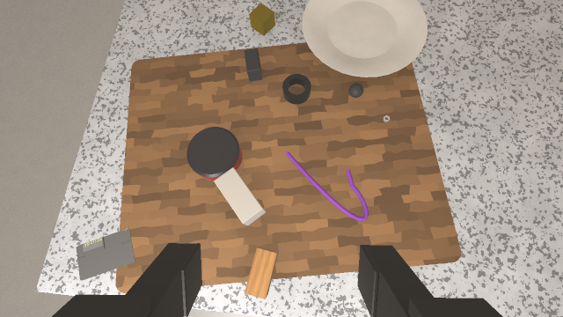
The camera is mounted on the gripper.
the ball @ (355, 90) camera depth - 48.1 centimeters
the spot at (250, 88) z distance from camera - 51.7 centimeters
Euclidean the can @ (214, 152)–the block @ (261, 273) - 19.3 centimeters
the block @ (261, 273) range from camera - 38.5 centimeters
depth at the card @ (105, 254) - 44.2 centimeters
